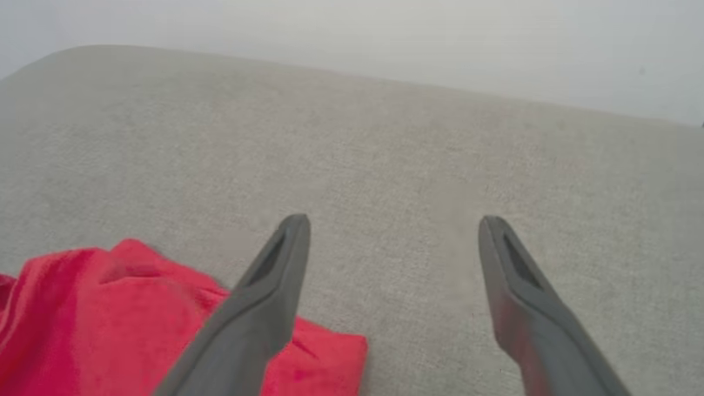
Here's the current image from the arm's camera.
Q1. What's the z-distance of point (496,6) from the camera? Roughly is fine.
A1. Somewhere near 54 centimeters.

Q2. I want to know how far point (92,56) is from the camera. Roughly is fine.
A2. About 64 centimeters from the camera.

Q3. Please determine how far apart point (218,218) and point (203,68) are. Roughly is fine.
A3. roughly 28 centimeters

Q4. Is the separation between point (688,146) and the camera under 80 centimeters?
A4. Yes.

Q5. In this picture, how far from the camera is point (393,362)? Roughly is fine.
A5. Its depth is about 25 centimeters.

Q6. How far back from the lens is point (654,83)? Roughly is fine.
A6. Approximately 52 centimeters.

